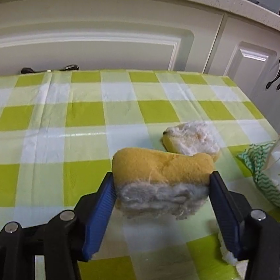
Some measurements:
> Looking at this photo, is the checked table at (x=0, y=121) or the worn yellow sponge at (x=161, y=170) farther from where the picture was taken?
The checked table
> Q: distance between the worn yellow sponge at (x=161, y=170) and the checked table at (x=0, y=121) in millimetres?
Approx. 269 millimeters
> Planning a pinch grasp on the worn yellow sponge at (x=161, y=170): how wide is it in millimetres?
Approx. 55 millimeters
